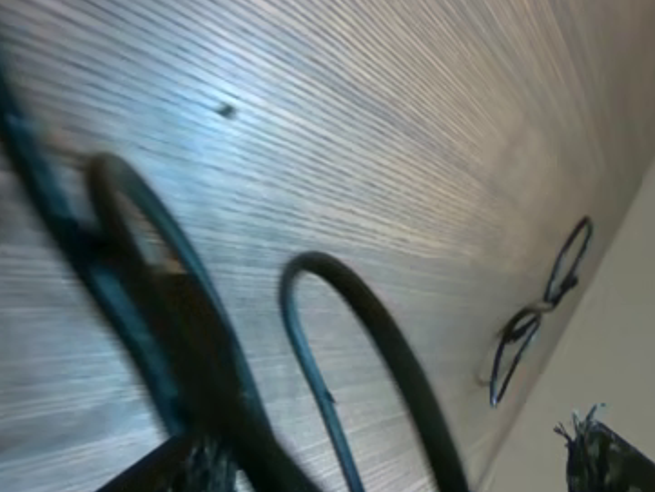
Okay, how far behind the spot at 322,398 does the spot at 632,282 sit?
49.4cm
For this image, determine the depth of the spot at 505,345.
56.4cm
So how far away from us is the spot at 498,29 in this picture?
26.8cm
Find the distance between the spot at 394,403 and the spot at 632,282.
56.6cm
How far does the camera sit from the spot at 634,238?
80.6cm
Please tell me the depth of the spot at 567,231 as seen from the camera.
55.7cm
